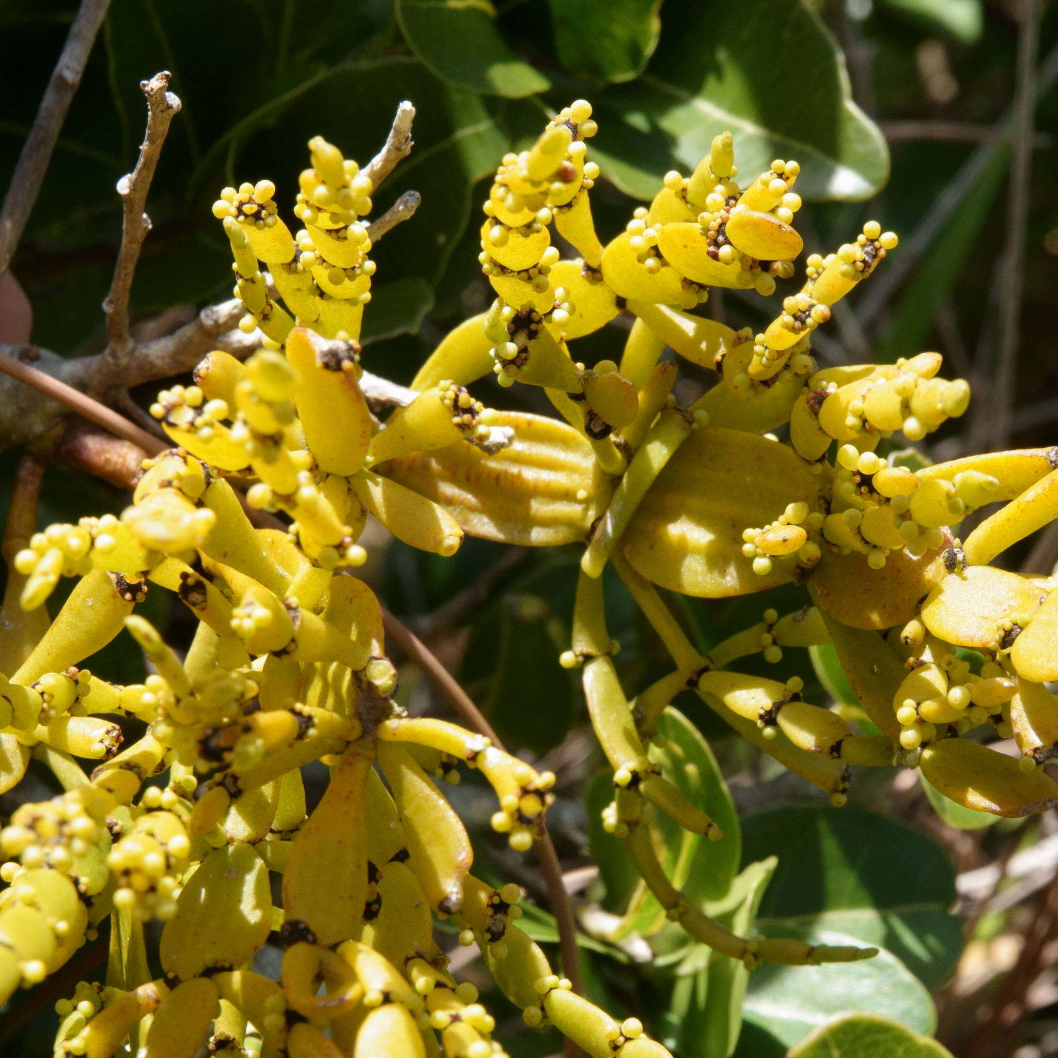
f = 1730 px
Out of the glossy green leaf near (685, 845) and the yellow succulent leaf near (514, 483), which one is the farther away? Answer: glossy green leaf
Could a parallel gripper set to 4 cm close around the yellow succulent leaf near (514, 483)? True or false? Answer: True
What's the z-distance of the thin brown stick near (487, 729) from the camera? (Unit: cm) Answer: 25.4
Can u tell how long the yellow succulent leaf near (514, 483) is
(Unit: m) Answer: 0.033
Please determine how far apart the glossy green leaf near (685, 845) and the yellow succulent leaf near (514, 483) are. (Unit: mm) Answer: 81
